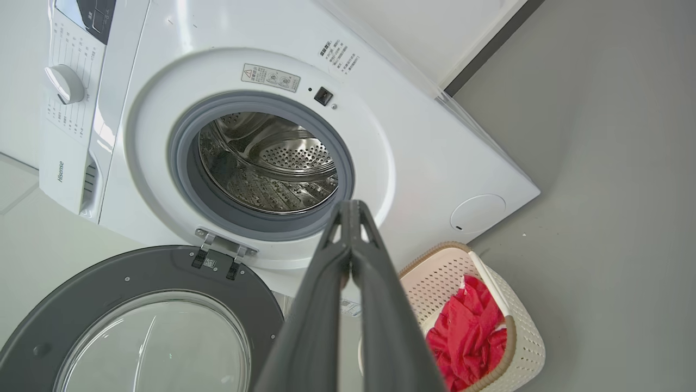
* **nearer of the surface at (627, 210) and the surface at (273, 40):** the surface at (273, 40)
* **nearer of the surface at (207, 233) and the surface at (554, 215):** the surface at (554, 215)
* **nearer of the surface at (65, 289) and the surface at (66, 56):** the surface at (66, 56)
* **camera-to-surface at (149, 134) distance:** 17.5 in
* **spatial distance the surface at (554, 215) to the surface at (66, 56):** 33.7 in
